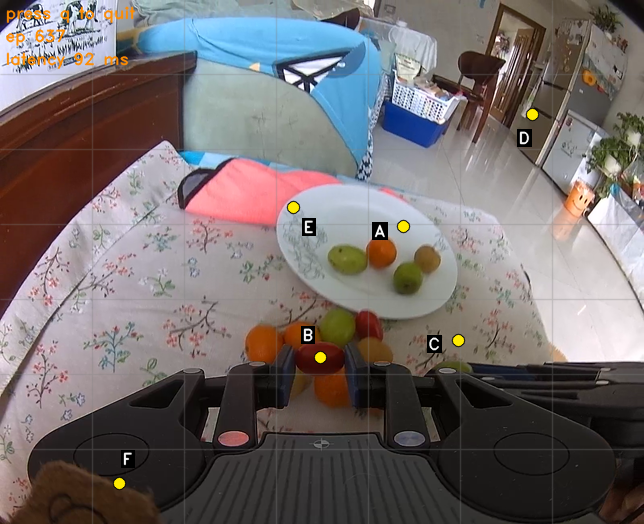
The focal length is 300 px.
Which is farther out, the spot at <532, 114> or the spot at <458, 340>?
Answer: spot at <532, 114>
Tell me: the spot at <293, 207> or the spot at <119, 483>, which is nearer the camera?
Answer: spot at <119, 483>
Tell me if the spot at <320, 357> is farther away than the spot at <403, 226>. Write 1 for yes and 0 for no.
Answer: 0
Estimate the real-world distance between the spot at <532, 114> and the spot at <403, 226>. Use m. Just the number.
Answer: 3.38
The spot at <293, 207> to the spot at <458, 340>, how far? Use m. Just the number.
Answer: 0.22
